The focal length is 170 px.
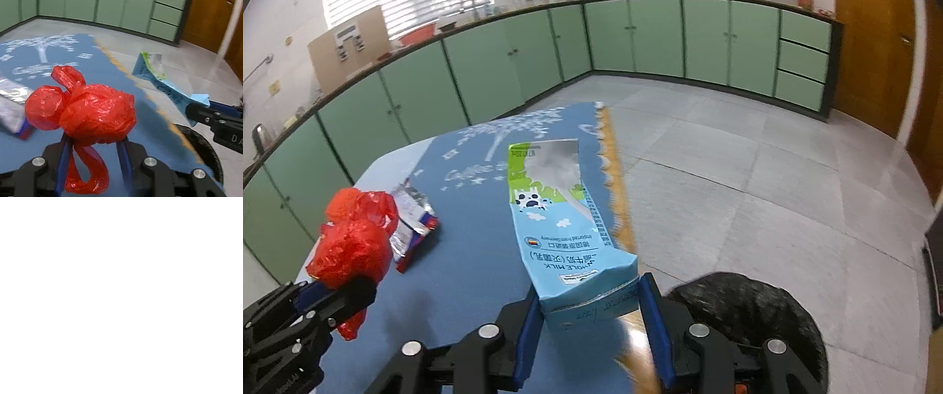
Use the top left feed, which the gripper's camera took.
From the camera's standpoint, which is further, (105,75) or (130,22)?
(130,22)

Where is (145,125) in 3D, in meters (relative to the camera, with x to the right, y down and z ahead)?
(0.039, 0.042, 0.254)

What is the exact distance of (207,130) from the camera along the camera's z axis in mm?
1052

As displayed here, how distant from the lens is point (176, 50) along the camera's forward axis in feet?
6.882

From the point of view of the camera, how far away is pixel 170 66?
165.5 centimetres

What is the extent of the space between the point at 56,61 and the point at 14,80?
105 mm

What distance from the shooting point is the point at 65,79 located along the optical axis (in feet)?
0.394

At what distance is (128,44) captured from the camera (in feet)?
6.056

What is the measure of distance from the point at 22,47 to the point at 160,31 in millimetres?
2048

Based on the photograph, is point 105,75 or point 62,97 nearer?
point 62,97

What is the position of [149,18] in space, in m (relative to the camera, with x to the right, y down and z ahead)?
(0.394, -1.044, 1.991)

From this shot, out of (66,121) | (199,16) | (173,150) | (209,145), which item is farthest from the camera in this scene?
(199,16)

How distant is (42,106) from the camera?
0.102 meters

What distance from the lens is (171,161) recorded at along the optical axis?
21.3 centimetres

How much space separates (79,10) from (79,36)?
195.5cm

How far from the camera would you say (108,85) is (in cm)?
31.1

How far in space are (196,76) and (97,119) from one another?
1.757m

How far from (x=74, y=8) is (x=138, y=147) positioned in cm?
242.2

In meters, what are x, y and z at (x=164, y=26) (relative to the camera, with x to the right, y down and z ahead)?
(0.601, -0.951, 2.017)

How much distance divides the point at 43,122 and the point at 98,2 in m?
2.262

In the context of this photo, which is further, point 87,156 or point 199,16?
point 199,16

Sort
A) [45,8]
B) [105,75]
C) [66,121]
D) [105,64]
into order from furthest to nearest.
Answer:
[45,8], [105,64], [105,75], [66,121]

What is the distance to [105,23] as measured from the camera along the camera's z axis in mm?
2130
